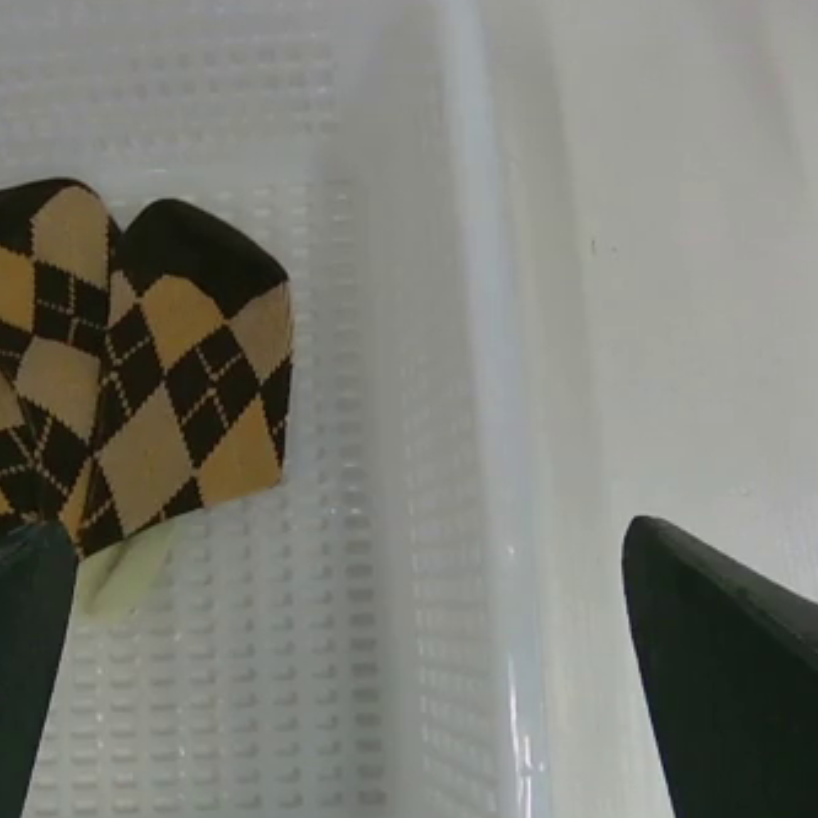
What forward advance puts the fingertips level with the white basket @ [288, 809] in mm? Format: JSON
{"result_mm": 42}
Should you shift left or right to be lined up with the white basket? Format: JSON
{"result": "left"}
